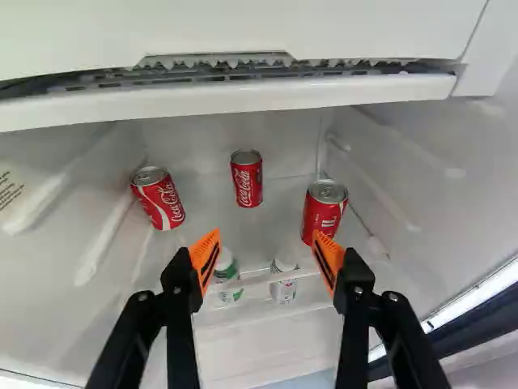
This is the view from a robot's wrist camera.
### How about the shiny red cylindrical metal can, does it exceed 3 centimeters across?
A. No
B. Yes
B. Yes

### What's the real length of the shiny red cylindrical metal can, longest dimension?
A. 39.4 centimeters
B. 11.0 centimeters
C. 5.8 centimeters
D. 20.8 centimeters
B. 11.0 centimeters

### If you measured from the camera, would the shiny red cylindrical metal can or the smooth white-walled fridge be closer?
A. the shiny red cylindrical metal can
B. the smooth white-walled fridge
B. the smooth white-walled fridge

